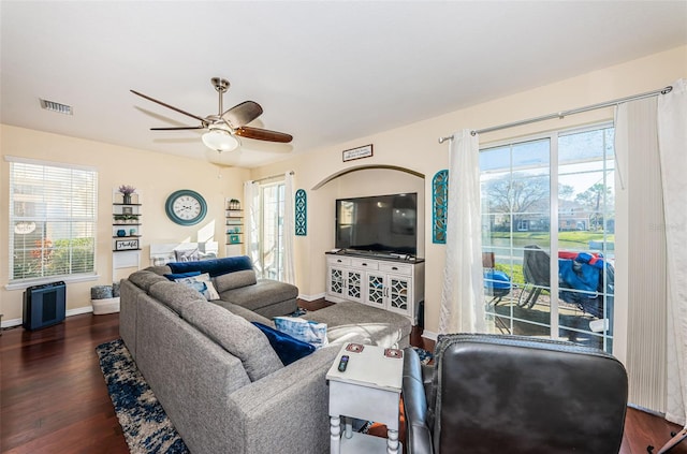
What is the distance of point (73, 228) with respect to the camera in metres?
3.79

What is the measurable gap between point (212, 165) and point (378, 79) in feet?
13.6

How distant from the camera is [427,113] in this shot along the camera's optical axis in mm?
2926

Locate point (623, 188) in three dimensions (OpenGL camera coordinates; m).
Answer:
(2.06, 0.28, -1.93)

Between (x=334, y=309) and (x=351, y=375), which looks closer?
(x=351, y=375)

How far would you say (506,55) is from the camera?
191cm

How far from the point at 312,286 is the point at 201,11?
3793 millimetres

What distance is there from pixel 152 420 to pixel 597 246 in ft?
11.7

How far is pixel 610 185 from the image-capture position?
6.87ft

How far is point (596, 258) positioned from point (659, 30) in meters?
1.59

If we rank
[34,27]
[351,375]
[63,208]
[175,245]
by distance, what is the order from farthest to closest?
[175,245], [63,208], [34,27], [351,375]

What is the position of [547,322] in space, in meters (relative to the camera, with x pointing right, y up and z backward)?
(1.87, -0.88, -2.40)

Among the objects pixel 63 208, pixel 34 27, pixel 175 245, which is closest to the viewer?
pixel 34 27

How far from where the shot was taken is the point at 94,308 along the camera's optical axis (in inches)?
147

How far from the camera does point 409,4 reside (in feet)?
4.84

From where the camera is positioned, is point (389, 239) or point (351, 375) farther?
point (389, 239)

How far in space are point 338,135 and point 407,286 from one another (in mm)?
2267

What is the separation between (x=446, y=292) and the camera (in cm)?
277

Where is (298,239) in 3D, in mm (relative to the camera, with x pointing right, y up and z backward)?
(-809, -234, -4754)

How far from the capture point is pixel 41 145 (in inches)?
138

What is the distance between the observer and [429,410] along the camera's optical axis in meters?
1.05

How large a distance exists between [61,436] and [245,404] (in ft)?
5.33

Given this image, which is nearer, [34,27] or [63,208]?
[34,27]
